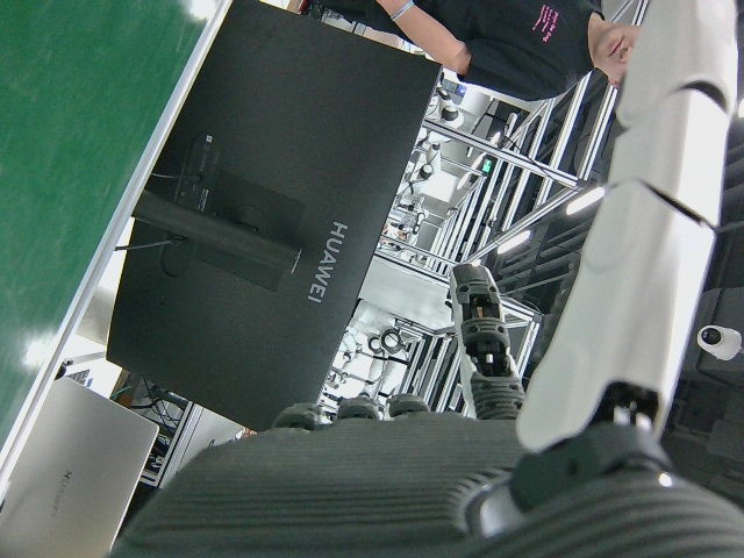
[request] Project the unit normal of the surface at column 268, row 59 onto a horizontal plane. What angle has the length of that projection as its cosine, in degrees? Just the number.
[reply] 11
